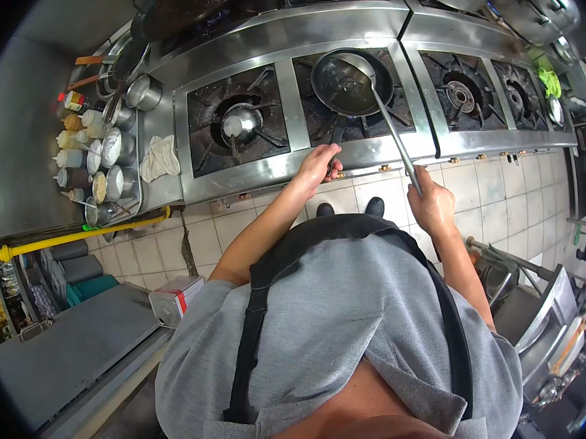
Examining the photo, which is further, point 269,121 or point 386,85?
point 269,121

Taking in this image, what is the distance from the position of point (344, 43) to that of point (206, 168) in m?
0.572

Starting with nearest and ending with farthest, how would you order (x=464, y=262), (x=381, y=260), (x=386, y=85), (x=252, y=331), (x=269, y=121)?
(x=252, y=331), (x=381, y=260), (x=464, y=262), (x=386, y=85), (x=269, y=121)

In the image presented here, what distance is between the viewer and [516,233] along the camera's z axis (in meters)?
1.077

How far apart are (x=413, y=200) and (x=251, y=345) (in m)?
0.371

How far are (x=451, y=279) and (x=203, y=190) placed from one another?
2.164 feet

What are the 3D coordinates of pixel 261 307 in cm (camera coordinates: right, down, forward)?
(-3.2, 8.7, 21.0)

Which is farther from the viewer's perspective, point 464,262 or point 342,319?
point 464,262

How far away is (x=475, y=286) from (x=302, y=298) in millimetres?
326

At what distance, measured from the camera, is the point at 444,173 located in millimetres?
1167

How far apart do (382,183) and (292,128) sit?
88.3 cm

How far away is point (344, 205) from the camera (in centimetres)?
127.8

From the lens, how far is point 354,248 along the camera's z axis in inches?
10.90

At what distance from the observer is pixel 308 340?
17.4cm

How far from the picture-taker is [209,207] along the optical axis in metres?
1.432

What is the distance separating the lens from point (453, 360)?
12.8 centimetres

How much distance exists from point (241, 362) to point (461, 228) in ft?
5.131

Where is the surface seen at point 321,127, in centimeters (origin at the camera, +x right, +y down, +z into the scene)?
(7.2, -24.0, 55.5)

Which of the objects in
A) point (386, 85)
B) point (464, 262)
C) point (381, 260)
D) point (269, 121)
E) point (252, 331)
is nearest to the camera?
point (252, 331)

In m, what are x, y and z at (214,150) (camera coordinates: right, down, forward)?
(-0.228, -0.199, 0.603)

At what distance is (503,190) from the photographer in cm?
110.6

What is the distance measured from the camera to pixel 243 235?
0.399 m
